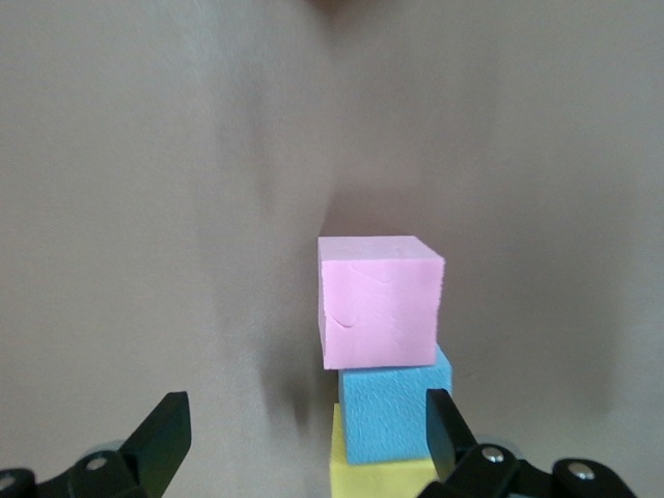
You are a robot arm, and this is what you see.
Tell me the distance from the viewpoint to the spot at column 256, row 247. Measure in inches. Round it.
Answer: 10 in.
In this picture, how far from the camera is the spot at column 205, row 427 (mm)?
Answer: 281 mm.
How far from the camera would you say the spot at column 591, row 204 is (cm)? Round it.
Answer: 25 cm.
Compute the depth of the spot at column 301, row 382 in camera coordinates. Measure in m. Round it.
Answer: 0.28 m.
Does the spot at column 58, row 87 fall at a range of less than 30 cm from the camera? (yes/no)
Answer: Yes.
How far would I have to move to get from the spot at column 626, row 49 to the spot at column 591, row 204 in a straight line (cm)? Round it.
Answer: 9 cm.
